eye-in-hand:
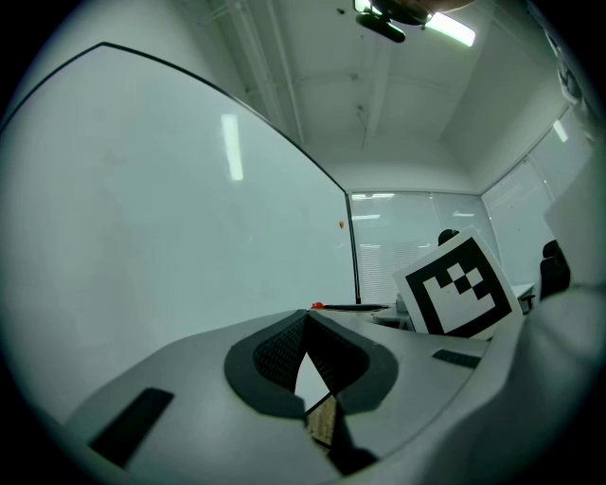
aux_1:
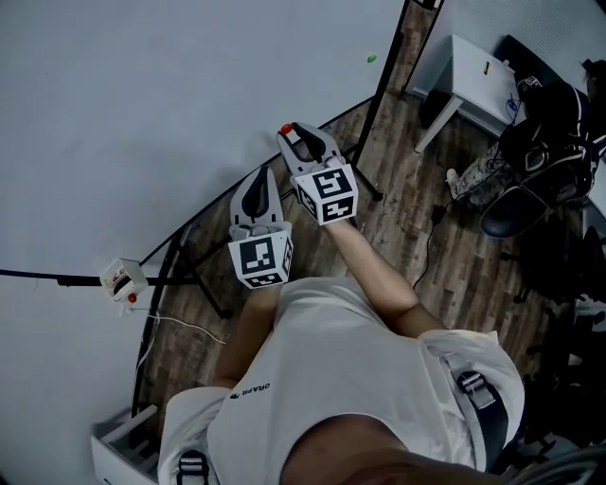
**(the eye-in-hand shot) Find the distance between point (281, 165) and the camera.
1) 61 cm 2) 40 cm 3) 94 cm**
2)

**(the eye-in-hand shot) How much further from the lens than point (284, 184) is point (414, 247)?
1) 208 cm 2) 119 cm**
2)

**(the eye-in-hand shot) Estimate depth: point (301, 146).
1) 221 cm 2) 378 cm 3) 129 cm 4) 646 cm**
1)

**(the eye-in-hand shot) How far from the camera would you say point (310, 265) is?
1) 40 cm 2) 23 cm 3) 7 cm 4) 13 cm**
1)

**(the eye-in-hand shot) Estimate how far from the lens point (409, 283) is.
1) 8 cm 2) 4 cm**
1)

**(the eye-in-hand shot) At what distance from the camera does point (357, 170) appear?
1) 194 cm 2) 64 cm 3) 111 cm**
1)

